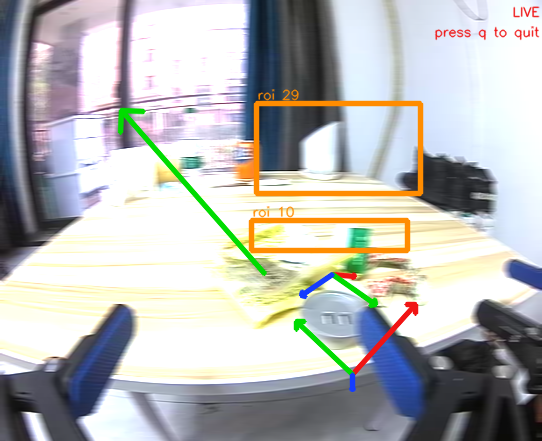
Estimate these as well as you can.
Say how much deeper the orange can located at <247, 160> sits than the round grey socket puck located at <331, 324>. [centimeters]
About 52.7 cm

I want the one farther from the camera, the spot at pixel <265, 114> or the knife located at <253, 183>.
The spot at pixel <265, 114>

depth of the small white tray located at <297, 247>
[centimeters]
About 25.8 cm

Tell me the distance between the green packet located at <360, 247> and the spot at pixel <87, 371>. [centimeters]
About 24.7 cm

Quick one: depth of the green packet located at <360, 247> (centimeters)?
About 25.3 cm

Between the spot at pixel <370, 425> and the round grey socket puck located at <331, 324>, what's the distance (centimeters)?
About 57.6 cm

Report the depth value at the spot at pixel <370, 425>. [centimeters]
About 47.2 cm

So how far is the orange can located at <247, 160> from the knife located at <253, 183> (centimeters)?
About 7.3 cm

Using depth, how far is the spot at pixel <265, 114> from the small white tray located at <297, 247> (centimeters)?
About 128.1 cm

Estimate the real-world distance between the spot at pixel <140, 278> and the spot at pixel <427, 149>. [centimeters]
About 162.6 cm

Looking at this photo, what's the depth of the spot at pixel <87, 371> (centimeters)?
About 5.5 cm

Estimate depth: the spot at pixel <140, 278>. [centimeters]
About 24.2 cm

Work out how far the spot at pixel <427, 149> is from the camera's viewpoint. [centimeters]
About 134.2 cm

